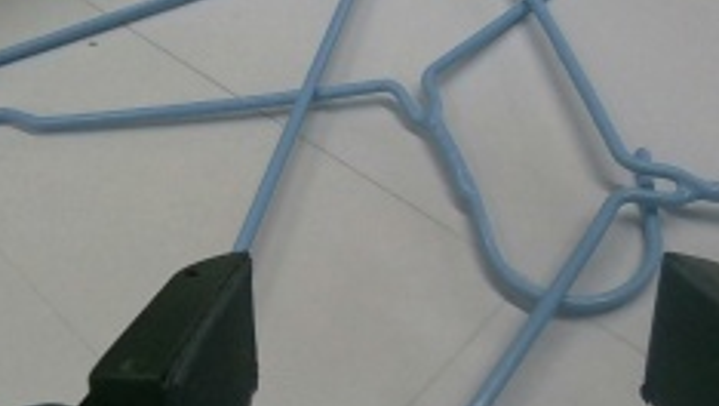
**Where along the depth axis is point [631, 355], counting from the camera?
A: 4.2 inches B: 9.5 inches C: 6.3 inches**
C

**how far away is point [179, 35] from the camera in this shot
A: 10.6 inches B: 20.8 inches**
A

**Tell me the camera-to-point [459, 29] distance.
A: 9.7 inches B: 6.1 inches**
A

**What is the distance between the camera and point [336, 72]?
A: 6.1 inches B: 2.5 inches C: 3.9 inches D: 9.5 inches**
D

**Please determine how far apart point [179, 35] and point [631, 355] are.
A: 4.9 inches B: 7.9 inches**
B

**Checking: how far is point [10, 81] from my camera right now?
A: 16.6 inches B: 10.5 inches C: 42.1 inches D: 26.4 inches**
B

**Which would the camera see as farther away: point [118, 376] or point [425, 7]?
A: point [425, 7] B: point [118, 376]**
A

